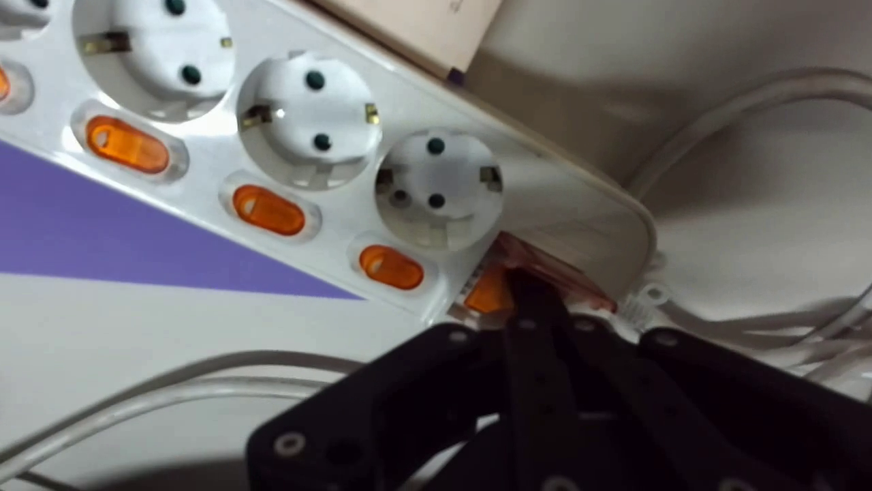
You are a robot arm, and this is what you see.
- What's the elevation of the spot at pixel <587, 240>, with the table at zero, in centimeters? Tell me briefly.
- It's 4.2 cm up.
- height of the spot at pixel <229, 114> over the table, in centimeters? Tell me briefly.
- It's 4.2 cm up.
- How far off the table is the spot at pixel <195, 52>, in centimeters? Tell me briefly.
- Its height is 2.7 cm.
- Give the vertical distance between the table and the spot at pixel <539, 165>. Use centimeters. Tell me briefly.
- It's 4.1 cm up.
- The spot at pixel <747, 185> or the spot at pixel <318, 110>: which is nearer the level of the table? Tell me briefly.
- It's the spot at pixel <747, 185>.
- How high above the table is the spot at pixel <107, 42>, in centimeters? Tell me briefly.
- It's 3.3 cm up.
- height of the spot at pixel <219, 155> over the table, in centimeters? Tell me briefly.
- It's 4.0 cm up.
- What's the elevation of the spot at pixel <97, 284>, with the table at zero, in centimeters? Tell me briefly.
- Its height is 0.0 cm.
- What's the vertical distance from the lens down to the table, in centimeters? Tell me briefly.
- It's 18.5 cm up.
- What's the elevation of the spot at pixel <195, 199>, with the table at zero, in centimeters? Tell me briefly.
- It's 3.9 cm up.
